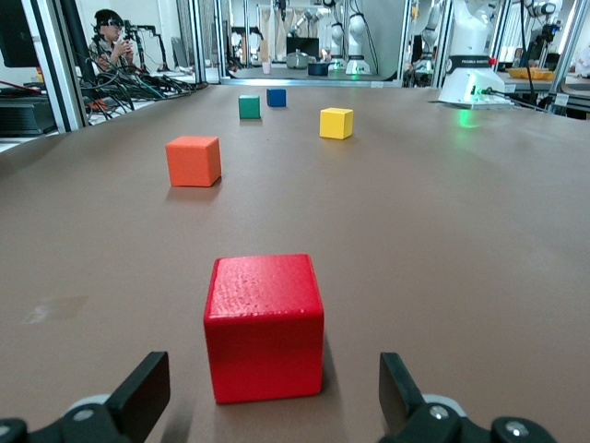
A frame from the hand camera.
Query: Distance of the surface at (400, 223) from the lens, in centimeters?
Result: ~33.6 cm.
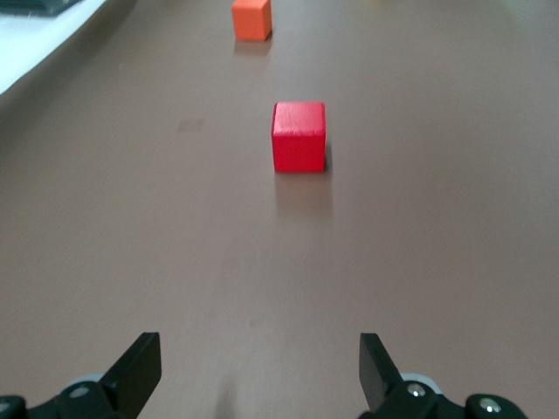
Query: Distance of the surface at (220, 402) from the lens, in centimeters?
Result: ~20.3 cm.
